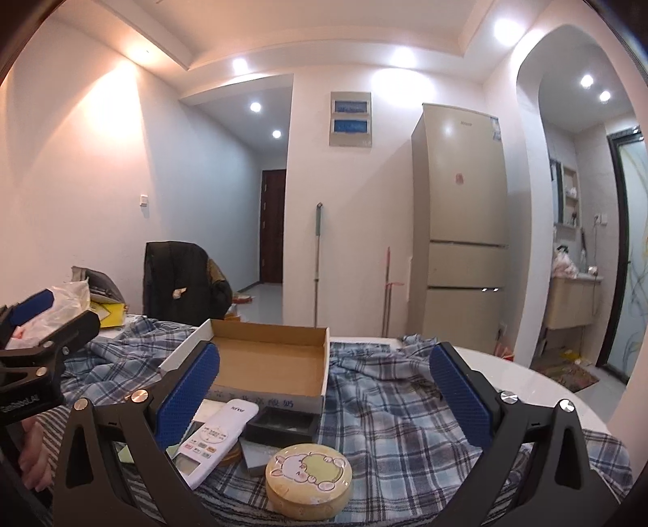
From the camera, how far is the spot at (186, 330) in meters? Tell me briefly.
The camera depth at the spot at (186, 330) is 0.45 metres.
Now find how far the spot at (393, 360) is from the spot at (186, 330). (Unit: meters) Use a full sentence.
The vector from the spot at (186, 330) to the spot at (393, 360) has a length of 0.41 metres.
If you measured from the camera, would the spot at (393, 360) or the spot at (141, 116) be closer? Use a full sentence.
Looking at the spot at (393, 360) and the spot at (141, 116), the camera sits closer to the spot at (393, 360).
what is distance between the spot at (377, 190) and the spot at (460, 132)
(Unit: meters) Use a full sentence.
The 3D distance between the spot at (377, 190) and the spot at (460, 132) comes to 0.75 metres.
